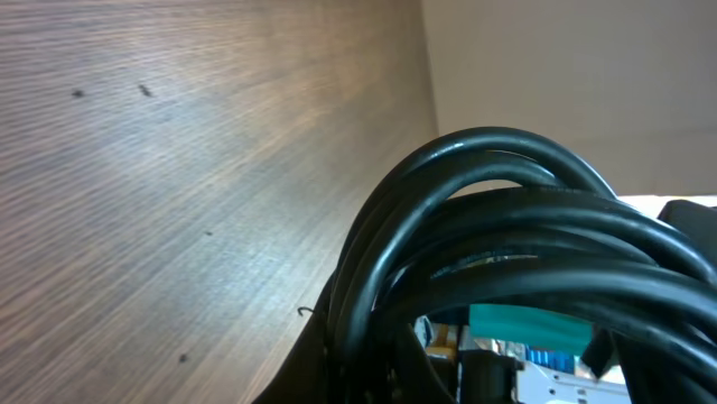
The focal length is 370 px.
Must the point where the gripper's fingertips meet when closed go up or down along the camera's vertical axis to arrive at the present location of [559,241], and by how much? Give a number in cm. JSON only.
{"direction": "up", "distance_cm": 2.5}

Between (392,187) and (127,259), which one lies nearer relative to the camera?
(392,187)

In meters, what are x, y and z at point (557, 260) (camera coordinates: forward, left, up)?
(0.075, -0.041, -0.012)

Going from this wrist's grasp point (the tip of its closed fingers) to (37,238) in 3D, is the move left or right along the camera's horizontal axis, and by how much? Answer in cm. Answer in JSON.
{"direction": "left", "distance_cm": 12.7}

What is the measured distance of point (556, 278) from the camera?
0.074 m

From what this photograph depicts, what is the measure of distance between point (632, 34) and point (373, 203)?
0.800m

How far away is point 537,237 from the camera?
3.31 inches

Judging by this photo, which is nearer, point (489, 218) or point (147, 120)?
point (489, 218)

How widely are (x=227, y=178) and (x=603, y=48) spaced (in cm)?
74.4

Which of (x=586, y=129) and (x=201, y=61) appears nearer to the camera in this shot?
(x=201, y=61)

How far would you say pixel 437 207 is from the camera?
89mm

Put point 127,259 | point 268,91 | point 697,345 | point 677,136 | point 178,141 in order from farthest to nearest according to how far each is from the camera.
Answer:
point 677,136 > point 268,91 > point 178,141 > point 127,259 > point 697,345

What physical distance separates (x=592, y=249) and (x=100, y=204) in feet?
0.629

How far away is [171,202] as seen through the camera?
0.654 ft

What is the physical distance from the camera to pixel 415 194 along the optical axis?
85mm

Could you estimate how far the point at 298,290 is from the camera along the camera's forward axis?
311 millimetres

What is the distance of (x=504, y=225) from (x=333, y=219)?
290 mm

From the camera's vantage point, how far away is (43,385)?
144 millimetres

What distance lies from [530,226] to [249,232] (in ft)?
0.685

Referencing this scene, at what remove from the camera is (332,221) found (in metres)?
0.369

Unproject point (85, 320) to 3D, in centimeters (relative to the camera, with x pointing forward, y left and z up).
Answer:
(15.8, 12.1, -5.2)

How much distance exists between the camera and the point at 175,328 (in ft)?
0.656

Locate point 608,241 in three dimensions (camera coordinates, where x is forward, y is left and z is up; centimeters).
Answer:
(8.4, -5.8, -0.9)

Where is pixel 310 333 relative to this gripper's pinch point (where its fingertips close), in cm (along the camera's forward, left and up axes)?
(-1.7, 1.0, 0.6)

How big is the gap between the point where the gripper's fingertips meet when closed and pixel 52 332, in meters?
0.137

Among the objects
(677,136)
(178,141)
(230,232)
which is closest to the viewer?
(178,141)

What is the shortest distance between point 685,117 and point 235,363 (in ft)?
2.828
